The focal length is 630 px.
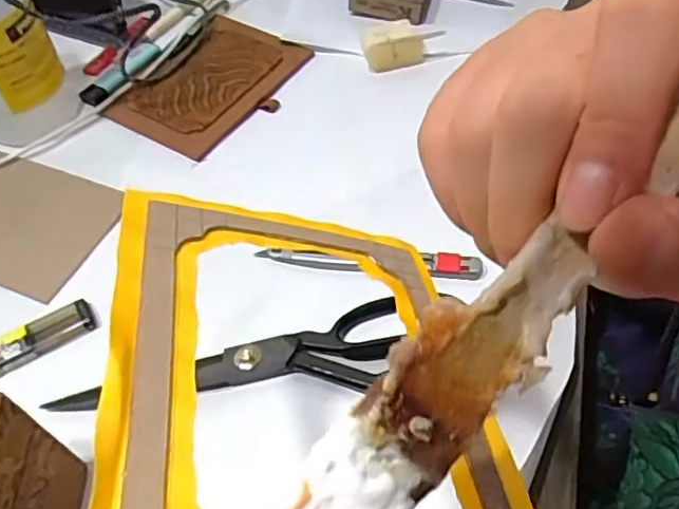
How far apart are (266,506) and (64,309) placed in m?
0.18

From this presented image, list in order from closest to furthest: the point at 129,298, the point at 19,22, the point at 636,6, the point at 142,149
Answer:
the point at 636,6 → the point at 129,298 → the point at 19,22 → the point at 142,149

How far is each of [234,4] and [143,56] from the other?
0.12 meters

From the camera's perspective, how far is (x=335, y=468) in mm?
128

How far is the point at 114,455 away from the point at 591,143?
0.12m

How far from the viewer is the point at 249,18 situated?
24.18 inches

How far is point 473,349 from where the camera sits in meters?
0.13

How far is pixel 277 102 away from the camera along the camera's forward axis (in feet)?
1.74

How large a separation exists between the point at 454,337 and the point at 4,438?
0.773 feet

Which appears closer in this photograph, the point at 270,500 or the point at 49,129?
the point at 270,500

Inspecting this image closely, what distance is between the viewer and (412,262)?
0.24m

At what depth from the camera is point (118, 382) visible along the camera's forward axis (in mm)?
159

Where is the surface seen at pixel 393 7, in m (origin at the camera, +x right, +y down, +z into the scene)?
(0.051, -0.231, 0.583)

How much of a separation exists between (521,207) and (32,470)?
273 mm

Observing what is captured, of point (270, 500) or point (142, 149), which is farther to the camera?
point (142, 149)

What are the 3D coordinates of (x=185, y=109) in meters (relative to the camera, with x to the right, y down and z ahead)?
(-0.123, -0.118, 0.522)

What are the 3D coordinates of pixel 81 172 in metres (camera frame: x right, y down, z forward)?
(-0.194, -0.063, 0.500)

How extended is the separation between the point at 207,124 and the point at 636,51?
1.438ft

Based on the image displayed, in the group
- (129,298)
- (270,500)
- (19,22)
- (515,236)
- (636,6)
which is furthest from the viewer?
(19,22)

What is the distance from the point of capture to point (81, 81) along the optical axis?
0.57 m

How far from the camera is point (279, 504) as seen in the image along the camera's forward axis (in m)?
0.36

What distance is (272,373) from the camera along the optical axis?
384 millimetres

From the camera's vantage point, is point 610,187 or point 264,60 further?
point 264,60
